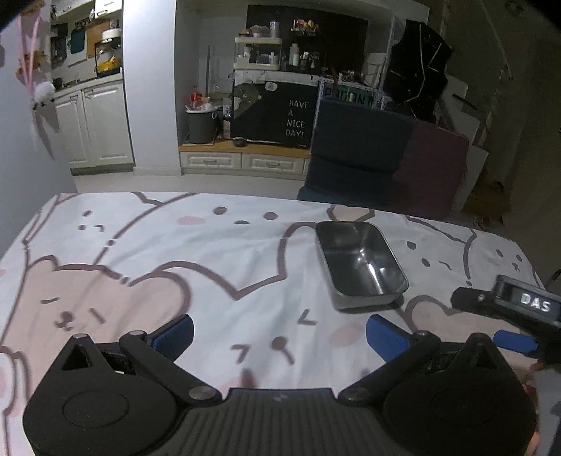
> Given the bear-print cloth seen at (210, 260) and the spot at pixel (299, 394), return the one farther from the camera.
bear-print cloth seen at (210, 260)
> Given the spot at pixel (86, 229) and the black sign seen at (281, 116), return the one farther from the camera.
black sign seen at (281, 116)
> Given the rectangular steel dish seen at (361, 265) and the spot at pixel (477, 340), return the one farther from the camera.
rectangular steel dish seen at (361, 265)
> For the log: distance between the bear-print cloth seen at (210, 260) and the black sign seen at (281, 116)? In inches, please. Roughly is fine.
67
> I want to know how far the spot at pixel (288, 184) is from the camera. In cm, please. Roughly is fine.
198
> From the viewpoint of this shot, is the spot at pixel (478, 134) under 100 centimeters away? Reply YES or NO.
NO
